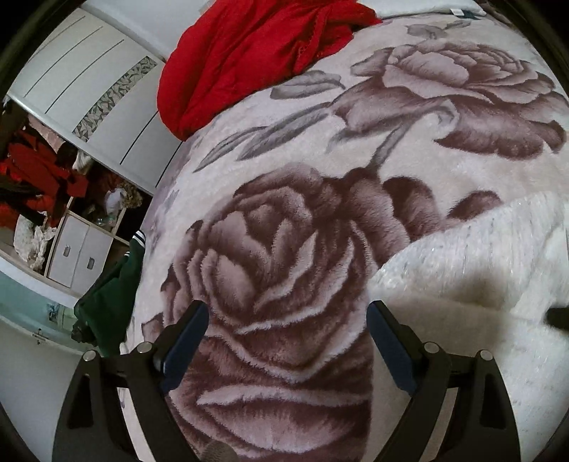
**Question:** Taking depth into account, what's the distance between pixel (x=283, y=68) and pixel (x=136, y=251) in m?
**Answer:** Around 0.656 metres, point to point.

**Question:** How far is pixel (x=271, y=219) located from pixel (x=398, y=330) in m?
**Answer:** About 0.215 metres.

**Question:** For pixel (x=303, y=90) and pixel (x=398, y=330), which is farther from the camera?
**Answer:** Pixel (x=303, y=90) is further.

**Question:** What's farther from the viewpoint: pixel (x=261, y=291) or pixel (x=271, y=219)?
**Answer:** My answer is pixel (x=271, y=219).

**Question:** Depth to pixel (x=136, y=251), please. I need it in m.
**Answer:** About 0.520 metres from the camera.

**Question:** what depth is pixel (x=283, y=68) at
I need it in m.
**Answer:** Pixel (x=283, y=68) sits about 0.442 metres away.

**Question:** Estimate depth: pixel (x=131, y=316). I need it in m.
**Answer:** 0.441 metres or so.

